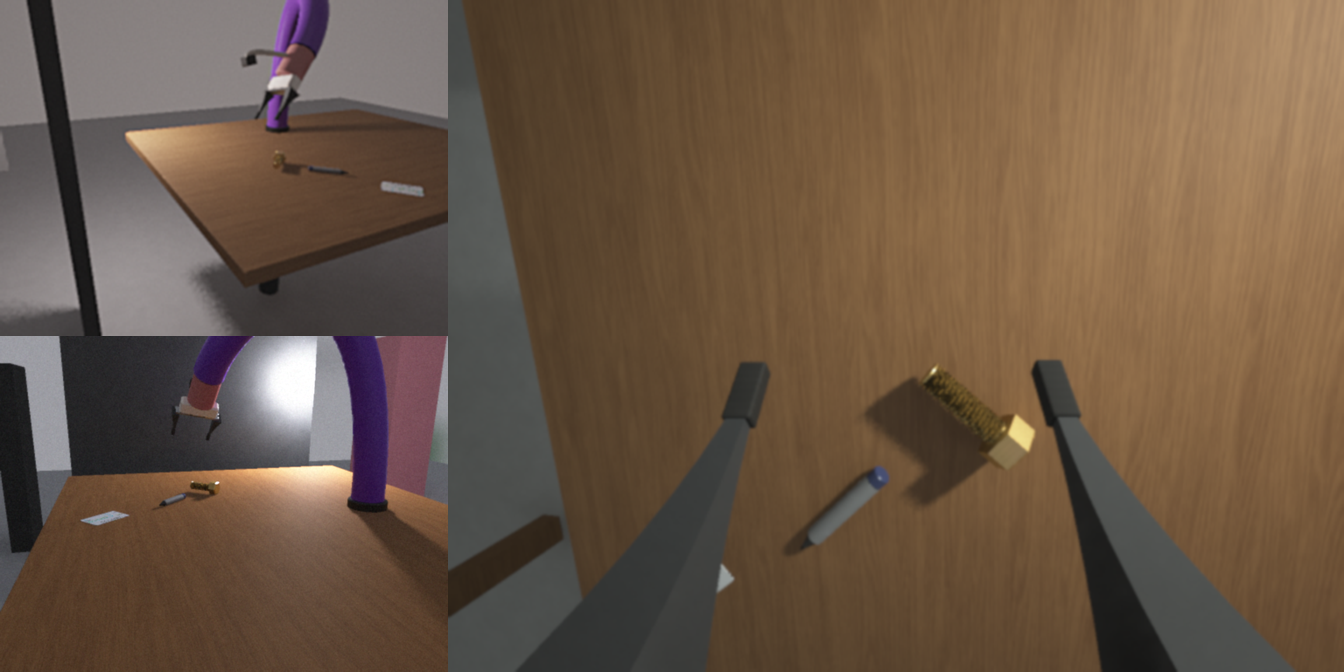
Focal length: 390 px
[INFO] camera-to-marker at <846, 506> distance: 28.8 centimetres.
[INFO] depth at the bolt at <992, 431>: 24.8 centimetres.
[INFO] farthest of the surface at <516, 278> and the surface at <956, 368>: The surface at <516, 278>.
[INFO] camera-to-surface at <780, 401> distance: 29.8 centimetres.
